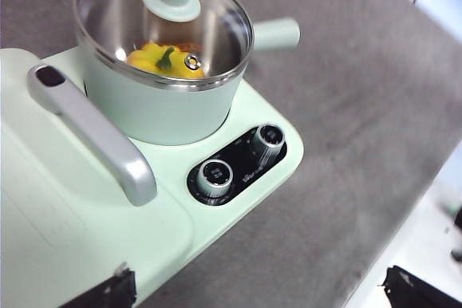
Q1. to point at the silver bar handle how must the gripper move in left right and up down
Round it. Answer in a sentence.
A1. The offset is 13 cm left and 2 cm up.

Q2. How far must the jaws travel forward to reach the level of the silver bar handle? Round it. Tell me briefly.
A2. 17 cm in the pointing direction.

